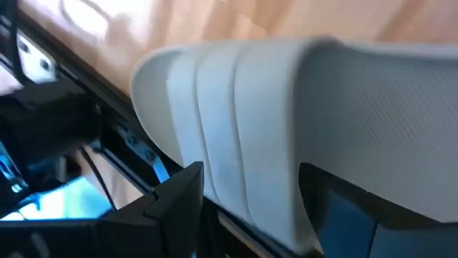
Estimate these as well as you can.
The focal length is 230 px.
How far is the light grey slide at (253, 107) displaced vertically from the end effector's aim, in the end effector frame? (Unit: centimeters) Answer in JSON. Positive means down.
Answer:
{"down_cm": -3.3}
